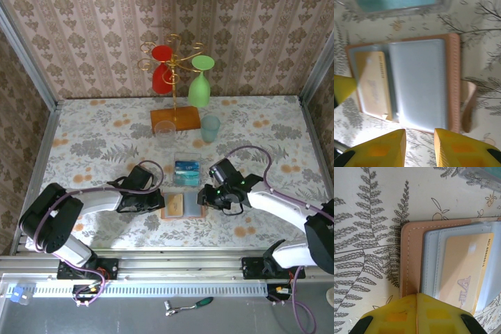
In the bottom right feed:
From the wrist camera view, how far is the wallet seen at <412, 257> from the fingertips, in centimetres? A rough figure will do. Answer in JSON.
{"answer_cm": 3}
